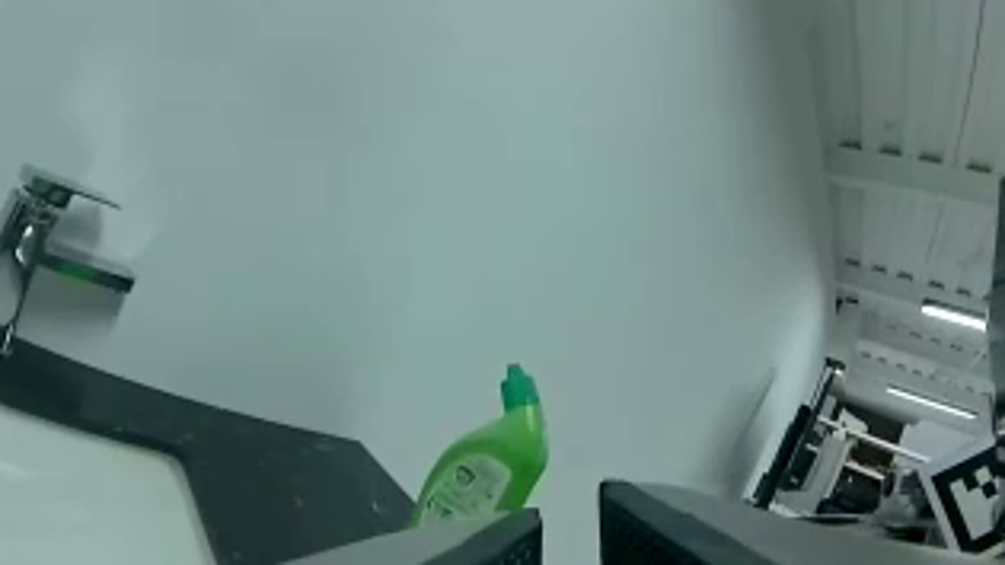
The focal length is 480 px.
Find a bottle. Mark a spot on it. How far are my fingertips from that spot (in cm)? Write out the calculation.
Where the fingertips would meet: pixel (603, 479), depth ≈ 11.0 cm
Bottle: pixel (486, 464), depth ≈ 37.7 cm
Ahead = object depth - fingertip depth = 37.7 - 11.0 = 26.7 cm
Right of the fingertips ≈ -7.8 cm
Down from the fingertips ≈ 11.8 cm
Distance = sqrt(ahead^2 + right^2 + down^2) = sqrt(26.7^2 + (-7.8)^2 + 11.8^2) = 30.2 cm
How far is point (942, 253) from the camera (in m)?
2.94
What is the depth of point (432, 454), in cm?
80.7
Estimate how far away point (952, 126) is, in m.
1.97
